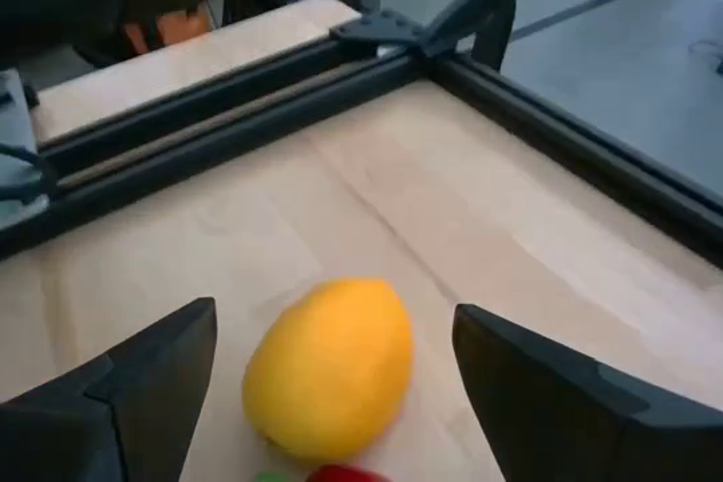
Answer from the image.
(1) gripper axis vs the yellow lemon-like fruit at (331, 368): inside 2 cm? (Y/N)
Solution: N
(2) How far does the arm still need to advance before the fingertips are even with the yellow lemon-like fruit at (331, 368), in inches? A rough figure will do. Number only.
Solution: 1
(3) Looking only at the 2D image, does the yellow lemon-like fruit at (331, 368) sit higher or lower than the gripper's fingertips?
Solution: lower
